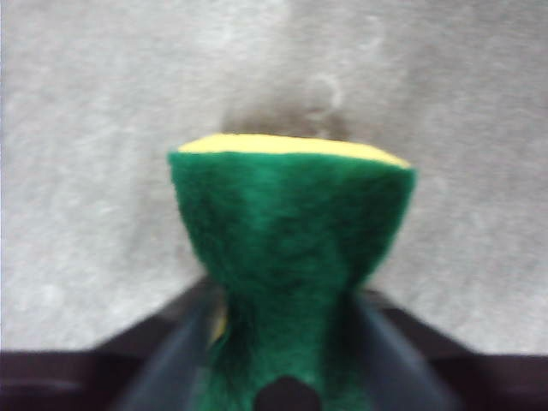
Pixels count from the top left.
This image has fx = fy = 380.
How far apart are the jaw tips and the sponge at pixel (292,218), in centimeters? Estimated at 3.7 cm.
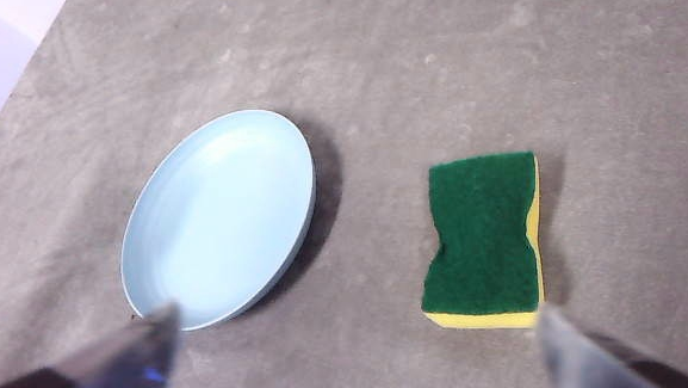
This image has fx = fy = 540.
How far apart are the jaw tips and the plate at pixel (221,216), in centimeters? Estimated at 36.2 cm.
